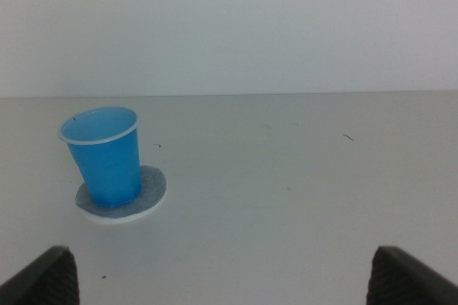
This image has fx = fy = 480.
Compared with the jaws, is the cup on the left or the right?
Left.
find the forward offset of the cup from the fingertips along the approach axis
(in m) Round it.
0.29 m.
